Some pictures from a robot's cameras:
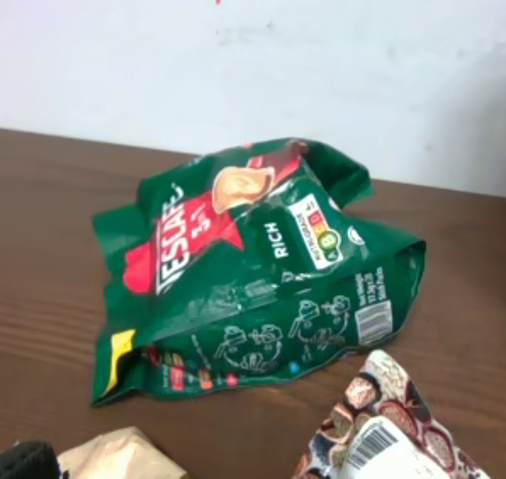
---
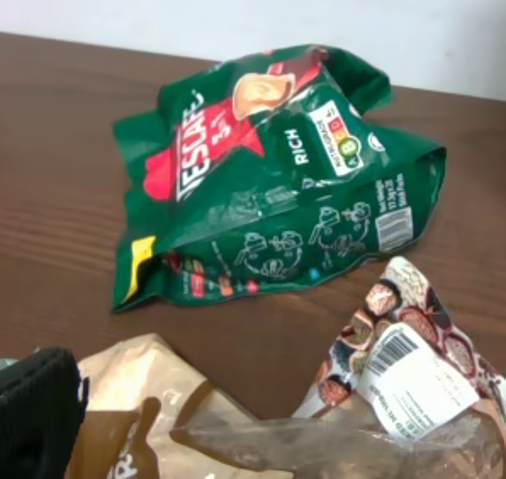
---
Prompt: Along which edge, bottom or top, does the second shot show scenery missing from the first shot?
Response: bottom

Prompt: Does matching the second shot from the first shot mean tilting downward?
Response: yes

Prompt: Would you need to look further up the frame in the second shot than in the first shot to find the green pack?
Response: yes

